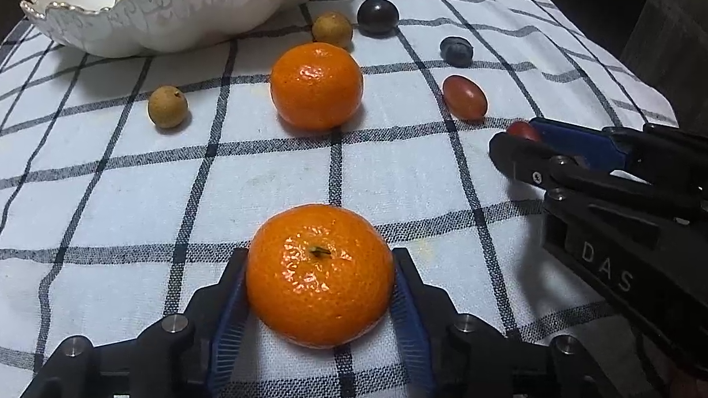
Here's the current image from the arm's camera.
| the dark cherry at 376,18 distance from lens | 9 in |
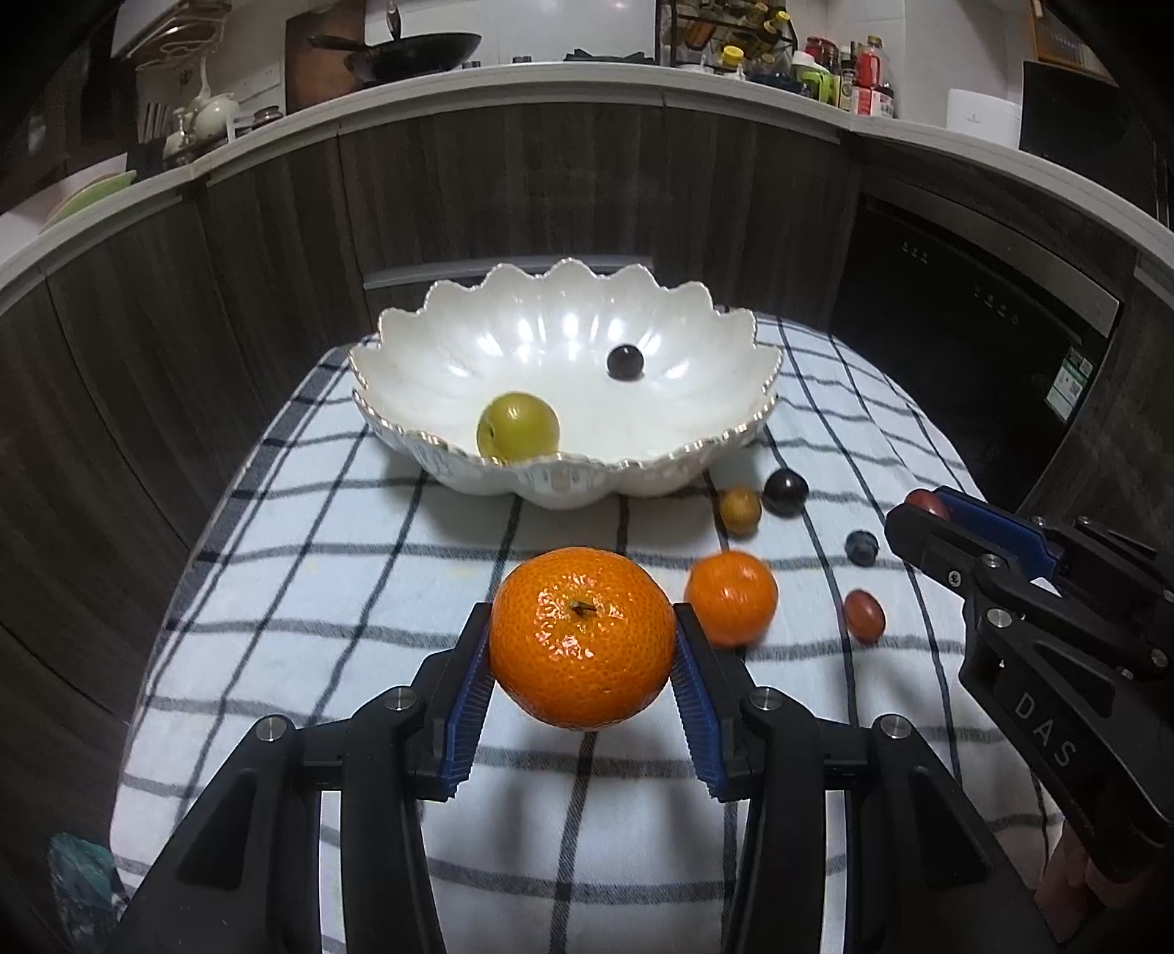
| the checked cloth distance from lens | 9 in |
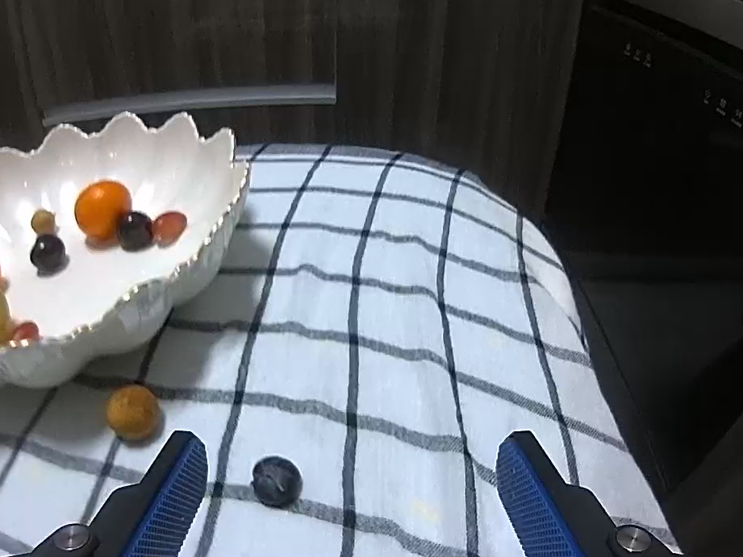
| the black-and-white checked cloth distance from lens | 11 in |
